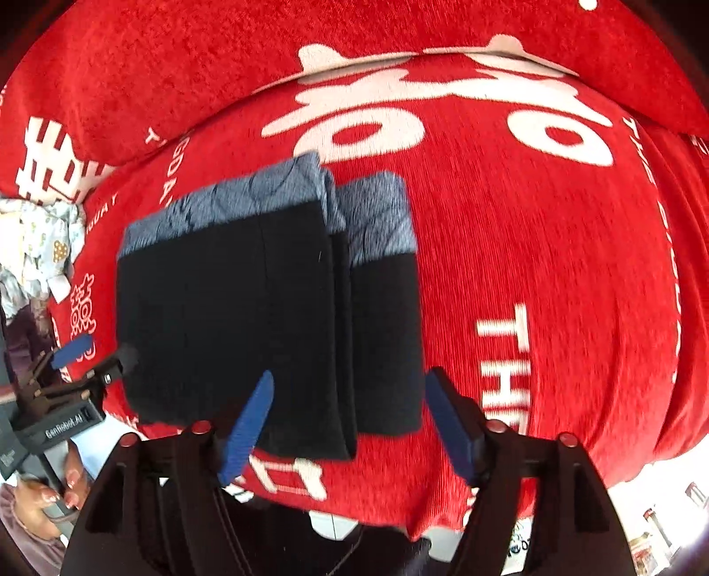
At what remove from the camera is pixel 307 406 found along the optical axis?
0.465 feet

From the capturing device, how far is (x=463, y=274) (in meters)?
0.18

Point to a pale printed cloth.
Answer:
(40, 243)

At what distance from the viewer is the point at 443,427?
88 mm

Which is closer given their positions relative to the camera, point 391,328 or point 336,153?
point 391,328

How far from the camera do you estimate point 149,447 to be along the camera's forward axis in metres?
0.06

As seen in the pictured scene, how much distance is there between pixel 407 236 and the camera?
15.7 centimetres

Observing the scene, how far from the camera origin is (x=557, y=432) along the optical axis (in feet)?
0.51

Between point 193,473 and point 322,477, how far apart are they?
0.20m

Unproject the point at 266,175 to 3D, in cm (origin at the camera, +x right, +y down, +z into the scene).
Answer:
(-5.5, -8.2, 15.8)

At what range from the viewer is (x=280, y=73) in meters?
0.21

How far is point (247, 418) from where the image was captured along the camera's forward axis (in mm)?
83

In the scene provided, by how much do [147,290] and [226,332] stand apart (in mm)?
103

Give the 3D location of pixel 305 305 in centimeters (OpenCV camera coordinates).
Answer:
(-2.5, 0.2, 15.3)

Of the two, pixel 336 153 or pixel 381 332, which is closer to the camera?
pixel 381 332

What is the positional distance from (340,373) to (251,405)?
6.5 centimetres

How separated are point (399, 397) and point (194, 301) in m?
0.15
